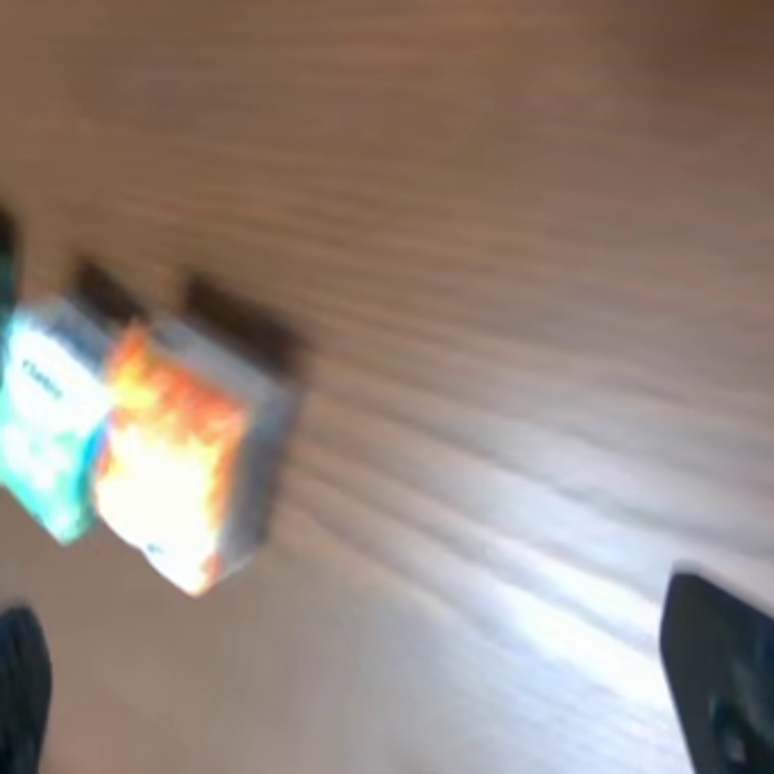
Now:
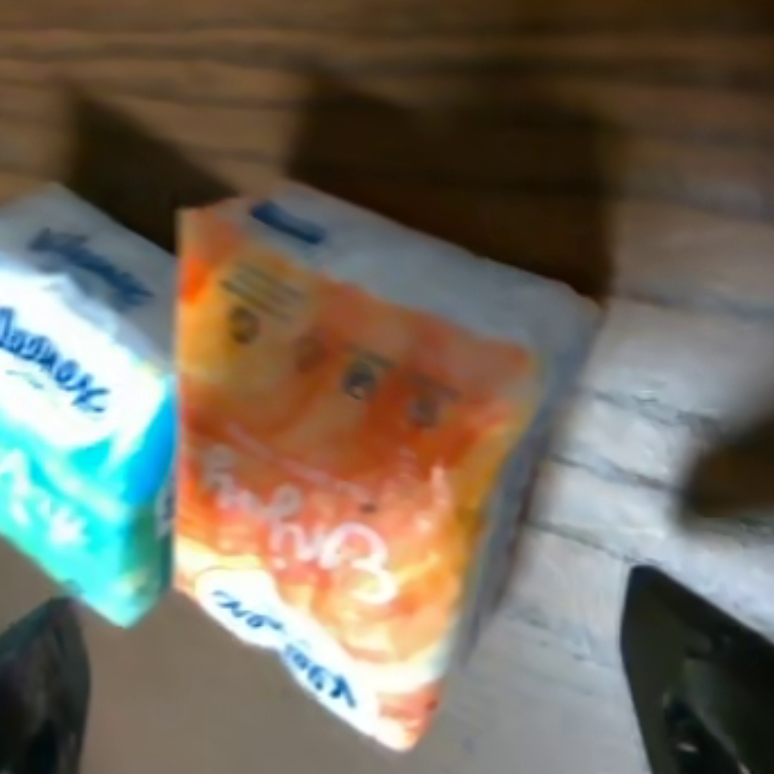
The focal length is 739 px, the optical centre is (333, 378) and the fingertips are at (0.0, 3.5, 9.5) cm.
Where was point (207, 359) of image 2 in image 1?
[123, 394]
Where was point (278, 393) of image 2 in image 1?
[152, 413]
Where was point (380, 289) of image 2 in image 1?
[198, 370]
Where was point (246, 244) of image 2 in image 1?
[147, 345]
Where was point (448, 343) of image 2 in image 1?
[224, 393]
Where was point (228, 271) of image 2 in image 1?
[138, 355]
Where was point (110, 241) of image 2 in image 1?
[88, 332]
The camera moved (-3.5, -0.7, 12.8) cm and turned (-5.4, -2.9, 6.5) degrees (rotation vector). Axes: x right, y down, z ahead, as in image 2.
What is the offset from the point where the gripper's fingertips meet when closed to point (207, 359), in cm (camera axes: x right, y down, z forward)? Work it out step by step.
Match in image 1: (123, 394)
Lens distortion: small
Corrected for the turn = (123, 394) rotated by (5.4, 2.9, -6.5) degrees = (162, 346)
Parallax in x = 162 - 207 = -45 px
Pixels from centre = 162 - 333 = -171 px
Depth = (focal length · move right - pixels from centre · move ahead) / parallax = (739 · (-3.5) - (-171) · 12.8) / (-45) = (-2586.5 - (-2188.8)) / (-45) = -397.7 / (-45) = 8.8 cm
Right of the camera = (x - centre x) · depth / focal length = (207 - 333) · 8.8 / 739 = -1.5 cm
Down from the camera = (y - centre y) · depth / focal length = (359 - 378) · 8.8 / 739 = -0.2 cm
Offset = (right, down, depth) - fingertips = (-1.5, -0.2, 8.8) - (0.0, 3.5, 9.5) = (-1.5, -3.7, -0.7) cm
Would closing now pinch that exact spot? no
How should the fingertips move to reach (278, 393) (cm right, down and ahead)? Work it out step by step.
Match in image 1: (152, 413)
Lens distortion: small
Corrected for the turn = (152, 413) rotated by (5.4, 2.9, -6.5) degrees = (192, 361)
Parallax in x = 192 - 278 = -86 px
Pixels from centre = 192 - 333 = -141 px
Depth = (focal length · move right - pixels from centre · move ahead) / parallax = (739 · (-3.5) - (-141) · 12.8) / (-86) = (-2586.5 - (-1804.8)) / (-86) = -781.7 / (-86) = 9.1 cm
Right of the camera = (x - centre x) · depth / focal length = (278 - 333) · 9.1 / 739 = -0.7 cm
Down from the camera = (y - centre y) · depth / focal length = (393 - 378) · 9.1 / 739 = 0.2 cm
Offset = (right, down, depth) - fingertips = (-0.7, 0.2, 9.1) - (0.0, 3.5, 9.5) = (-0.7, -3.3, -0.4) cm
Would closing now pinch that exact spot? no
